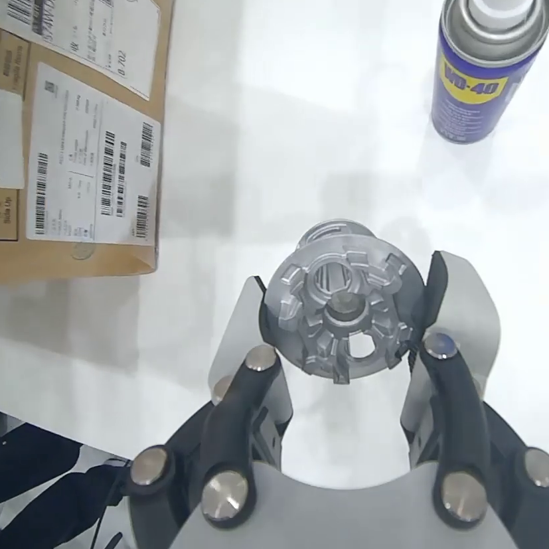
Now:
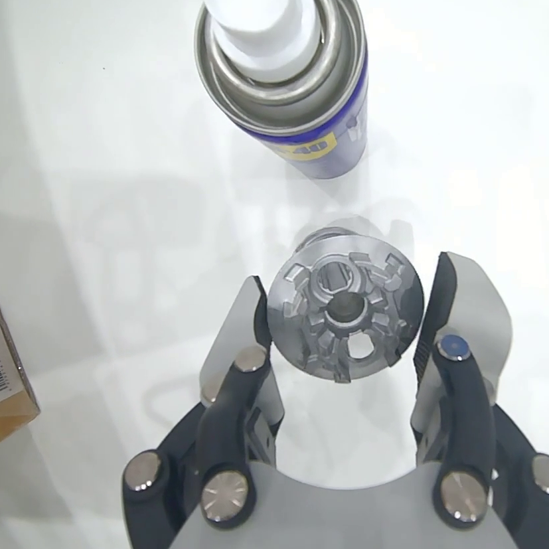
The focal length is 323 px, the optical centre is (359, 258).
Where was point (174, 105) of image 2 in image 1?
[356, 62]
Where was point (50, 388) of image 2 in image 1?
[175, 252]
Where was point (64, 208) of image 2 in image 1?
[246, 116]
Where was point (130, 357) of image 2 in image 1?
[251, 243]
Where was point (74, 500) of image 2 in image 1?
[148, 356]
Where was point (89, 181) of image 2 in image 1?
[273, 101]
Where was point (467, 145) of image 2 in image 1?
out of view
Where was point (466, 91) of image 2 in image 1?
out of view
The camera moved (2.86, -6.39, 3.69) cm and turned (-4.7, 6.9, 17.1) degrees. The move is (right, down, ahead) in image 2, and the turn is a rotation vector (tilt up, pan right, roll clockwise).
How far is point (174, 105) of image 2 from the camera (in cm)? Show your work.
In image 1: (356, 62)
Lens distortion: too large to triangulate
Estimated depth ≈ 17.1 cm
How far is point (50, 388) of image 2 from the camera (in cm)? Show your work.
In image 1: (175, 252)
Lens distortion: too large to triangulate
Estimated depth ≈ 20.9 cm
